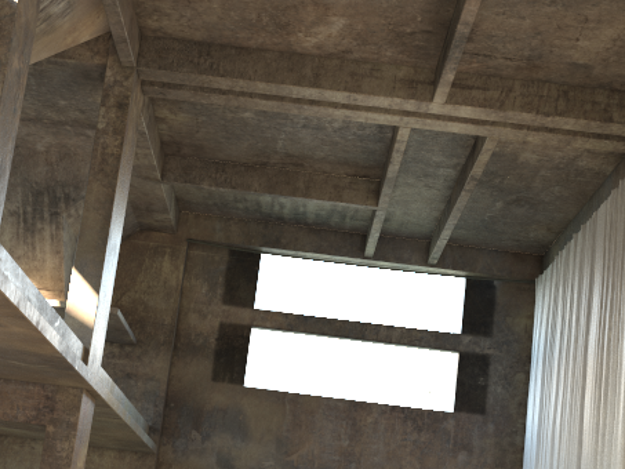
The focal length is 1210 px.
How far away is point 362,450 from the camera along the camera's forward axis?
26.4 meters

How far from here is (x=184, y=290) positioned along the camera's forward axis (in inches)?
1076

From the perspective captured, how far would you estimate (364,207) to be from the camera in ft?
78.3

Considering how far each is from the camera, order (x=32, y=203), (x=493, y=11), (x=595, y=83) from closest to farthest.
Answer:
(x=493, y=11), (x=595, y=83), (x=32, y=203)

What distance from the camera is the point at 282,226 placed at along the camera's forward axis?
90.1 feet

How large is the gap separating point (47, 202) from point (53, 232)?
2.26 ft

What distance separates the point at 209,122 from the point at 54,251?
14.7 ft

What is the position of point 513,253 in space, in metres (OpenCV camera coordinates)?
(4.52, 0.44, 27.45)

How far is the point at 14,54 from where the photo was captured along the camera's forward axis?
10861 mm

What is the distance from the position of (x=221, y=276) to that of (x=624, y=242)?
412 inches

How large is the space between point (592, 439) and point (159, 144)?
9.54 m

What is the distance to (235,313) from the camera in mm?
27213

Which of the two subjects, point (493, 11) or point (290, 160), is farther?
point (290, 160)

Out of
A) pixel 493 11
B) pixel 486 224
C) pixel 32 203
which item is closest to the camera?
pixel 493 11

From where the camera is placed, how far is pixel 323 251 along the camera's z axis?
1076 inches

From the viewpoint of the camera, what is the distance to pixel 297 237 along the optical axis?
2740 centimetres

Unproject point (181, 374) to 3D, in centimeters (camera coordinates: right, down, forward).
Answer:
(-292, 312, 2679)

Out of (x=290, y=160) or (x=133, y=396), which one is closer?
(x=290, y=160)

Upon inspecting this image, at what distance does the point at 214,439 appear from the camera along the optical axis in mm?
26421

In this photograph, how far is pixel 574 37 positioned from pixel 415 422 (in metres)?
11.8

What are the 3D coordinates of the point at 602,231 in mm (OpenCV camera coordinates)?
(5049, -45, 21365)

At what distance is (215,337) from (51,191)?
18.8 ft

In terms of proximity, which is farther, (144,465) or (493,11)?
(144,465)
